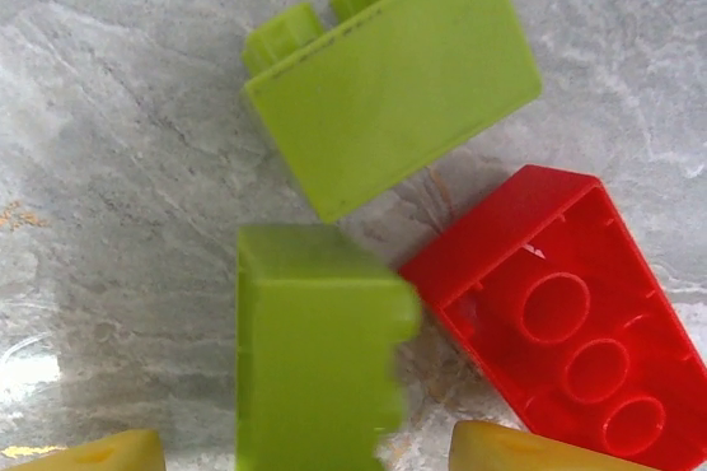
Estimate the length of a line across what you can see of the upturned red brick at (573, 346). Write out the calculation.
Physical span ≈ 3.2 cm
Endpoints: (507, 400), (656, 279)
Span in pixels = √((656 - 507)² + (400 - 279)²) = 192 px
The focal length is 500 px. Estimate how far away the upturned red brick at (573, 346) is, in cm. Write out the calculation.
Distance from the camera = focal length × physical span / span in pixels = 500 × 3.2 / 192 = 8.3 cm
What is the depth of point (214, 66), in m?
0.08
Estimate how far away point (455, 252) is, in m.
0.09
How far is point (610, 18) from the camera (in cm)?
9.0
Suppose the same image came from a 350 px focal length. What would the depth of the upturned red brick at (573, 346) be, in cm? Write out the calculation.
Distance from the camera = focal length × physical span / span in pixels = 350 × 3.2 / 192 = 5.8 cm
